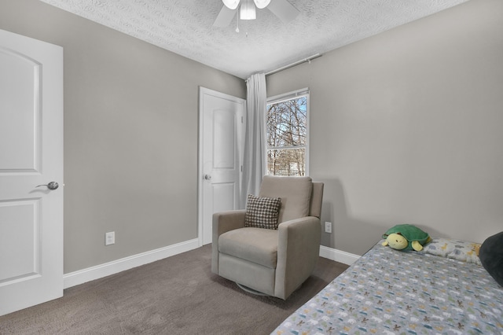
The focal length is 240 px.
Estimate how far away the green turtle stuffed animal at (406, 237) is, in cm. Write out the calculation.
Opposite edges: (382, 237), (431, 238)
True size ≈ 38.0 cm
Size in the image = √((431 - 382)² + (238 - 237)²) = 49 px
Distance = focal length · true size / size in the image = 240 · 38.0 / 49 = 186.1 cm
